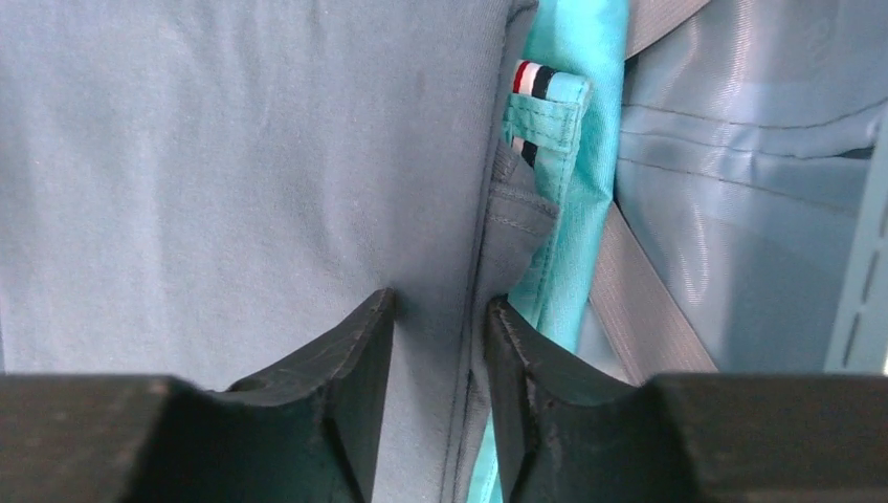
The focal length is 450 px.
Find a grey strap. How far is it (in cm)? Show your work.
Location: (651, 335)
Edges: (603, 324), (664, 287)
Apparent size = sqrt((664 - 603)^2 + (324 - 287)^2) = 71 px
True size ≈ 2.2 cm
Depth = focal length * true size / apparent size = 450 * 2.2 / 71 = 13.9 cm
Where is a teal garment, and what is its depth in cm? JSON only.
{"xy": [569, 123], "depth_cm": 12.3}
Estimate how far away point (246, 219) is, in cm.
16.2
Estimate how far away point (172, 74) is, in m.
0.167
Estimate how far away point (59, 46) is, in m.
0.183
